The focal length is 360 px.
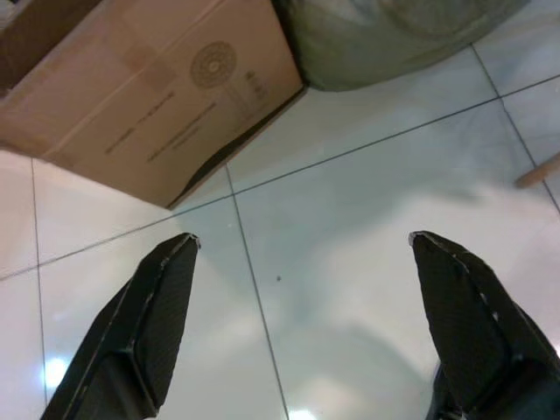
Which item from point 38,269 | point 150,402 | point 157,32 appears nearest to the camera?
point 150,402

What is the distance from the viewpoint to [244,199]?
70.1 centimetres

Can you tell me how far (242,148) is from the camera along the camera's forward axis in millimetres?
699

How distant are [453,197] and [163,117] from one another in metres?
0.464

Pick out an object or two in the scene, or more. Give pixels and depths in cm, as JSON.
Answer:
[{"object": "cardboard box", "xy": [153, 88], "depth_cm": 45.0}]

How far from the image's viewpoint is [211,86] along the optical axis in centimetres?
50.9

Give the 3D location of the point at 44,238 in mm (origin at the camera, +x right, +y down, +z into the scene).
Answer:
(-550, 71, 817)

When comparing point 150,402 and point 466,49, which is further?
point 466,49

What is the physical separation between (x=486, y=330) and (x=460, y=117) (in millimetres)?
626

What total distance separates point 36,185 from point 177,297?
0.949 metres

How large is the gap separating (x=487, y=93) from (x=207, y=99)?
0.476 m

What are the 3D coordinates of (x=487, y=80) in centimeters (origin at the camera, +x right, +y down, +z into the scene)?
(36.0, -22.4, 61.9)

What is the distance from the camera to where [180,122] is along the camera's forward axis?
1.736ft

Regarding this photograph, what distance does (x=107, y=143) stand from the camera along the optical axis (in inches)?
18.48

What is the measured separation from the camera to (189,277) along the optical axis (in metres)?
0.106

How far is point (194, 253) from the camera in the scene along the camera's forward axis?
111 millimetres

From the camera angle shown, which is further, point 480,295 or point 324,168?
point 324,168

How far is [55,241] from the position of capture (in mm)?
807
